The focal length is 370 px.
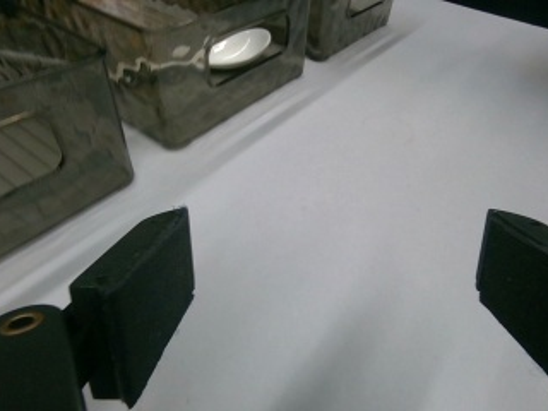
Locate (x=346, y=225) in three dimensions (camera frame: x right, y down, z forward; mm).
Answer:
(42, 11, 211)

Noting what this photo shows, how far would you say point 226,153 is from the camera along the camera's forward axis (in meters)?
0.249

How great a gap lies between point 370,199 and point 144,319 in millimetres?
176

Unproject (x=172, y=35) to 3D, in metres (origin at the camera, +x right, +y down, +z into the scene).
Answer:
(-0.053, -0.089, 0.198)

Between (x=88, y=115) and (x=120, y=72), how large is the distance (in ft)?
0.191

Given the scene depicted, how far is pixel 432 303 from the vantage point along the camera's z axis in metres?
0.179

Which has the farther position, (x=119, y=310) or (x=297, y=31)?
(x=297, y=31)

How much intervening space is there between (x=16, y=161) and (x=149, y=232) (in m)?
0.183

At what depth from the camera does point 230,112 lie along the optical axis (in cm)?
26.8

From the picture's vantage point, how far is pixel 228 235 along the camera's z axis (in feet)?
0.665

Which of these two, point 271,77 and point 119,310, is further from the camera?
point 271,77

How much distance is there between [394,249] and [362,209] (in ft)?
0.105

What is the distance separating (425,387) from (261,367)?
70 mm

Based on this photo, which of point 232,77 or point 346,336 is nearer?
point 346,336

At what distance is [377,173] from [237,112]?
112mm

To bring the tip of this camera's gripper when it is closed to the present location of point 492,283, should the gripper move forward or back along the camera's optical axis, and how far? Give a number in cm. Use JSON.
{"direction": "back", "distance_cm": 2.5}

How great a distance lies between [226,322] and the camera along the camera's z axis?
0.555 ft

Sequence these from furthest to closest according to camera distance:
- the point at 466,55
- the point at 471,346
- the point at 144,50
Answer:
1. the point at 466,55
2. the point at 144,50
3. the point at 471,346

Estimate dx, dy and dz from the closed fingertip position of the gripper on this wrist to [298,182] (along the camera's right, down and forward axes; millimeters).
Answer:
(-3, -22, 121)

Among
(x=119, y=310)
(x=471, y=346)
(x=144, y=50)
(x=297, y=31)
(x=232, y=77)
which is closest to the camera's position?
(x=119, y=310)

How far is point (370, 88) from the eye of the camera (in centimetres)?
31.8

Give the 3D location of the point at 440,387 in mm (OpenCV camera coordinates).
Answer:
(71, 78, 152)

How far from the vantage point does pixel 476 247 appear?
204mm

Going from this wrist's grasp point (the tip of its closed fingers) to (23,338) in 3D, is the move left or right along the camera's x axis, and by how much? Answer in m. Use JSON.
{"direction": "left", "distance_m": 0.056}

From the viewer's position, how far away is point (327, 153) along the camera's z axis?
25.5 cm

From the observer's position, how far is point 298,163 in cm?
24.6

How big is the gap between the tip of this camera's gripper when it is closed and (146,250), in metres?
0.056
